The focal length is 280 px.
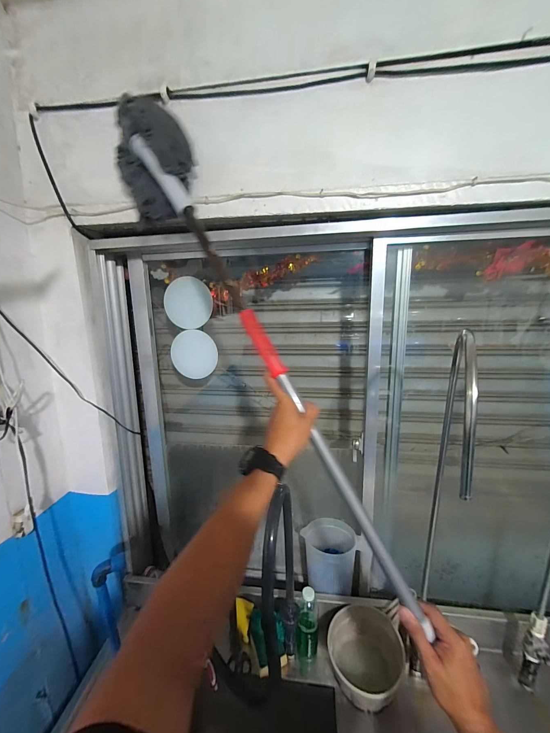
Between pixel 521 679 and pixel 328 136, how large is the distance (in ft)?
4.277

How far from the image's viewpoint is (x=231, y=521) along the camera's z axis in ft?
1.158

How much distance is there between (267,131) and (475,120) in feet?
1.327

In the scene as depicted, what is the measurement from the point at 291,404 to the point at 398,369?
0.401 metres

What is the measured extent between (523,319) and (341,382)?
618 mm

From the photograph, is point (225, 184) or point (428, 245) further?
point (428, 245)

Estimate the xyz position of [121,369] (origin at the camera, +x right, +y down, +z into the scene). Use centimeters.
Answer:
(-46.0, 0.8, 82.8)

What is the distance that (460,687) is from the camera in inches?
15.02

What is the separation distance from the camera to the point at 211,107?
0.588 metres

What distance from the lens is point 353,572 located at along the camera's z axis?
797 mm

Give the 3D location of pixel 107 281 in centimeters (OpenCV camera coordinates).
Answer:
(-46.1, -23.5, 75.8)

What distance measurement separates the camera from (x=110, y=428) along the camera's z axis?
798mm

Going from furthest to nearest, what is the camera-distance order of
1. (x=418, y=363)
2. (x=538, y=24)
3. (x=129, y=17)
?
1. (x=418, y=363)
2. (x=129, y=17)
3. (x=538, y=24)

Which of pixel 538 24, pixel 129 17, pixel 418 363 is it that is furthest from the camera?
pixel 418 363

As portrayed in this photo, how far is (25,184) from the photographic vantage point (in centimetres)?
67.2

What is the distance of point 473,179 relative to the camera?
1.813ft

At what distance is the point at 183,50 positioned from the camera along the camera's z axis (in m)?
0.594

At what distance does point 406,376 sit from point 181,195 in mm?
849

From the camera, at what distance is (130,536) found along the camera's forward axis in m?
0.881

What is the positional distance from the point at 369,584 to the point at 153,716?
794 mm

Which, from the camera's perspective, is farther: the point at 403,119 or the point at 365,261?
the point at 365,261

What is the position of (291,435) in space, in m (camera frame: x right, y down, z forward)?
(0.026, 0.110, 0.446)

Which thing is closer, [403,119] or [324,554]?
[403,119]
